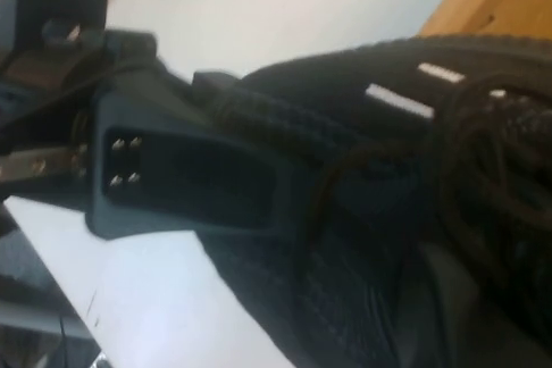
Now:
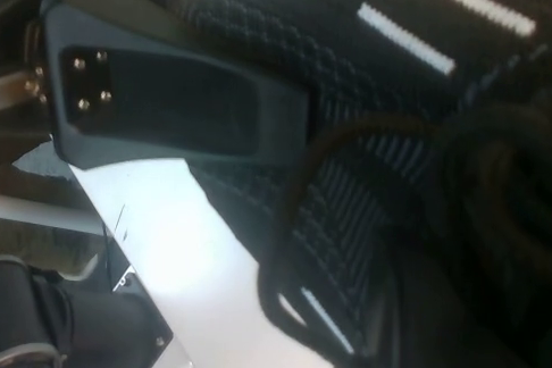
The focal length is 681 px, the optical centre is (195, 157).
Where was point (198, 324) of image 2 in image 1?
out of view
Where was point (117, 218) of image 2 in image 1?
[88, 305]
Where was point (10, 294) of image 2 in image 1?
out of view
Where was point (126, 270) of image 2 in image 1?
[96, 358]
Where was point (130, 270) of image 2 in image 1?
[100, 357]
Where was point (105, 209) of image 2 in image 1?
[76, 297]
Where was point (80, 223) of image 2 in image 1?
[32, 321]
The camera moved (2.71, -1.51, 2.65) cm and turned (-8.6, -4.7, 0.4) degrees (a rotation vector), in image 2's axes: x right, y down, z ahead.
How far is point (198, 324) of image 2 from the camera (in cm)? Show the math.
In image 1: out of view, so can't triangulate
Depth ≈ 53.0 cm
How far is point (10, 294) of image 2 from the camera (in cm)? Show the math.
In image 1: out of view, so can't triangulate
Depth ≈ 49.0 cm
